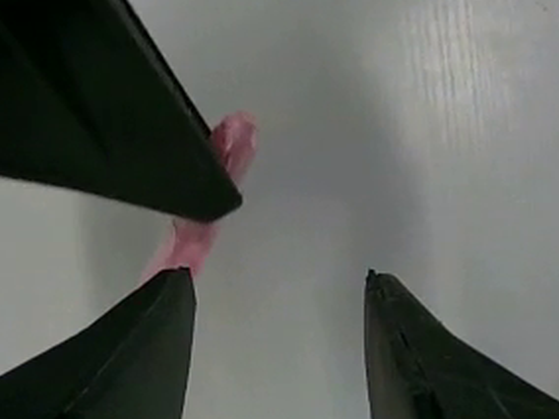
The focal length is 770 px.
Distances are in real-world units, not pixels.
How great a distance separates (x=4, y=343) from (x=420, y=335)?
0.41 metres

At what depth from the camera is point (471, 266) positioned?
14.62 inches

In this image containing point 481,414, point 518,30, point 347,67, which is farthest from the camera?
point 347,67

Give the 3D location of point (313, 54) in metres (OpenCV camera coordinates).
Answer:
(0.018, -0.079, 0.392)

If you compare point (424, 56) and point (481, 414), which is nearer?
point (481, 414)

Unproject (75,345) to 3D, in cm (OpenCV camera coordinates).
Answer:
(-2.7, 1.8, 10.6)

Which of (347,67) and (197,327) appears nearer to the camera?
(347,67)

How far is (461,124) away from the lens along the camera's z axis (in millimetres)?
369

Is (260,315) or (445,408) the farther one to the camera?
(260,315)

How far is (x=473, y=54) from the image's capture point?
36.5cm

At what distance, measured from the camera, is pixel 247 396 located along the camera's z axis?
0.42 metres

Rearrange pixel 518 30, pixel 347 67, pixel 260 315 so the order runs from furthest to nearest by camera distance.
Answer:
1. pixel 260 315
2. pixel 347 67
3. pixel 518 30

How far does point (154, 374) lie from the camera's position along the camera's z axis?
123mm

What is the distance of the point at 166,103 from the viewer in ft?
0.65

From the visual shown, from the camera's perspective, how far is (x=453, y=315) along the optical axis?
376 mm

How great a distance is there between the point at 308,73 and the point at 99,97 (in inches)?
8.32

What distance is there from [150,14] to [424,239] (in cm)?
19.2

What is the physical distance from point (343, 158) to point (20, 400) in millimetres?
313

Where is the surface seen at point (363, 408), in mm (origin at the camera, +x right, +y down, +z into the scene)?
(43, 102, 395)

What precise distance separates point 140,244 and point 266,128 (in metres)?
0.10

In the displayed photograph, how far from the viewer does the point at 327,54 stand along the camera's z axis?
15.33 inches

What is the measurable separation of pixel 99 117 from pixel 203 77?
22.2 cm

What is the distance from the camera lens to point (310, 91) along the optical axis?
39.4cm
